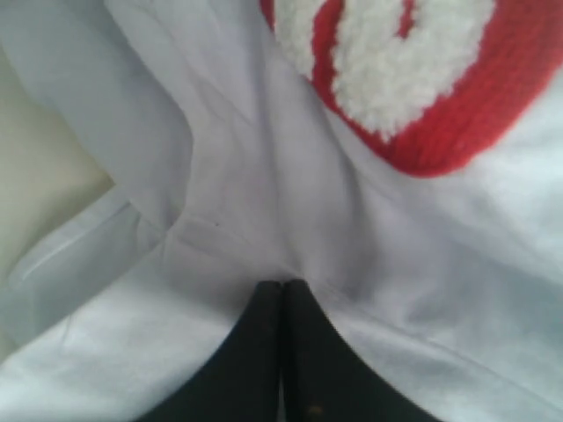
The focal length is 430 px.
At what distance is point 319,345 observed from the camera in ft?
0.276

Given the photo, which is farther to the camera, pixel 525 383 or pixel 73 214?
pixel 73 214

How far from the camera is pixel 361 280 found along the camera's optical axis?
11.5cm

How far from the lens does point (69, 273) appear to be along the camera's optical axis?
0.136 m

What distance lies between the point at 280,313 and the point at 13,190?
108 mm

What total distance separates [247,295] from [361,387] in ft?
0.179

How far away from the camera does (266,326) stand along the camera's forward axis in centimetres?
9.1

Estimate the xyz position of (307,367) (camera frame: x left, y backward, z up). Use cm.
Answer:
(-0.5, -7.7, -3.0)

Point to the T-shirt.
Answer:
[264,220]

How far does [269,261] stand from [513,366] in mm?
65

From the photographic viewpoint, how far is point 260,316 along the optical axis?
95mm

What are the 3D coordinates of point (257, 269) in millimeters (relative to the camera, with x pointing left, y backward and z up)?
(6, -120, -21)

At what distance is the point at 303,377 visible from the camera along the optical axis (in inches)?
2.89

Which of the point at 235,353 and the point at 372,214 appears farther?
the point at 372,214

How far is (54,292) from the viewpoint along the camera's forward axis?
13.8 centimetres

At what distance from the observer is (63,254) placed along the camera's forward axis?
138 millimetres

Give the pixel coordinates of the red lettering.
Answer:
[457,132]

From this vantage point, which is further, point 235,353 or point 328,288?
point 328,288

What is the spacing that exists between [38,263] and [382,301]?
0.355ft
